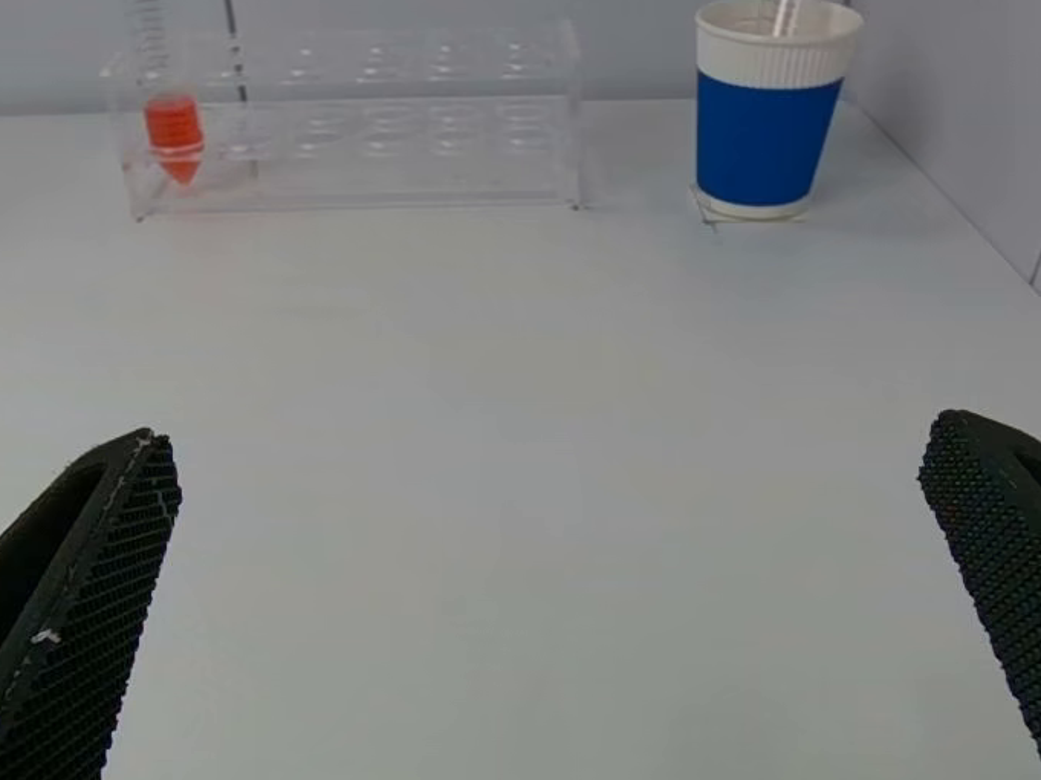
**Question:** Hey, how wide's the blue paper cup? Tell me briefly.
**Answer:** Around 6.3 cm, I'd say.

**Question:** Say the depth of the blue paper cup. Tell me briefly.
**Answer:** 45.2 cm.

